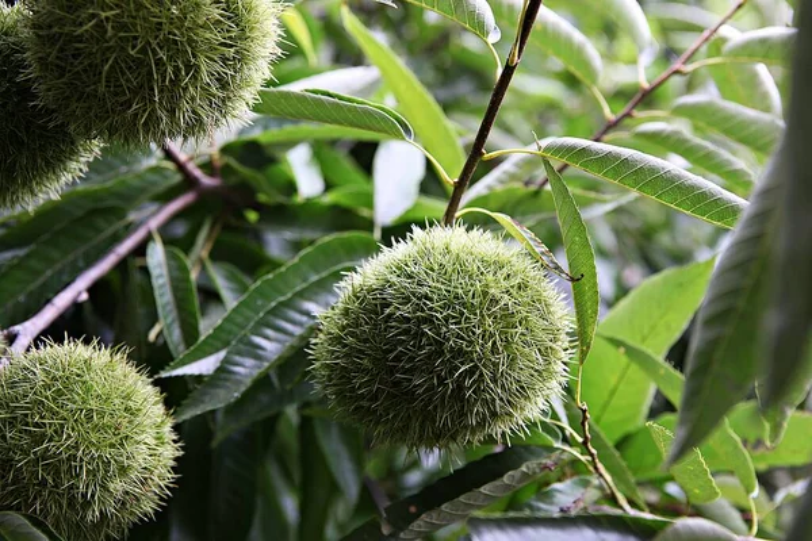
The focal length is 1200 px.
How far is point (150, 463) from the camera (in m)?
0.362
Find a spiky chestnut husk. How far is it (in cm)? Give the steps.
Position in the image: (444, 340)
Edge pixels: (314, 367), (566, 315)
Apparent size = sqrt((566 - 314)^2 + (367 - 315)^2) = 257 px
Actual size: about 7.4 cm
Depth = focal length * actual size / apparent size = 1200 * 7.4 / 257 = 34.6 cm
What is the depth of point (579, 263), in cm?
35.8
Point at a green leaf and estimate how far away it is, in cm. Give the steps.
Position in the image: (731, 321)
Edge pixels: (685, 451), (777, 161)
Apparent size = sqrt((777 - 685)^2 + (451 - 161)^2) = 304 px
Actual size: about 6.8 cm
Depth = focal length * actual size / apparent size = 1200 * 6.8 / 304 = 26.8 cm
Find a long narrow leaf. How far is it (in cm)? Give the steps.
Position in the image: (650, 177)
Edge pixels: (547, 142), (739, 213)
Apparent size = sqrt((739 - 547)^2 + (213 - 142)^2) = 205 px
Actual size: about 6.1 cm
Depth = focal length * actual size / apparent size = 1200 * 6.1 / 205 = 35.7 cm
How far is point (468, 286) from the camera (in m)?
0.342
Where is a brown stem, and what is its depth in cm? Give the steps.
Position in the image: (598, 463)
Edge pixels: (578, 405), (624, 511)
Apparent size = sqrt((624 - 578)^2 + (511 - 405)^2) = 116 px
Actual size: about 3.8 cm
Depth = focal length * actual size / apparent size = 1200 * 3.8 / 116 = 39.3 cm
